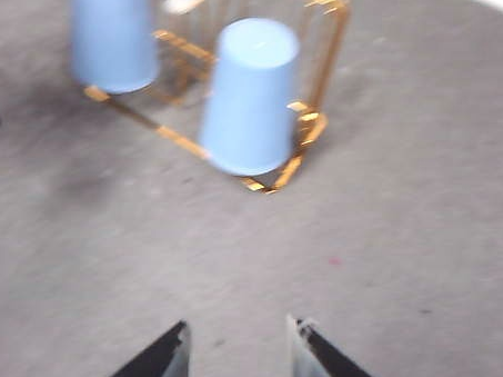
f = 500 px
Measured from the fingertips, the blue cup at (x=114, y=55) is 14.4 in away.
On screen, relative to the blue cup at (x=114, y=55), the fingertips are lower.
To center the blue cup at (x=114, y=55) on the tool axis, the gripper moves 4.5 in left and 2.4 in up.
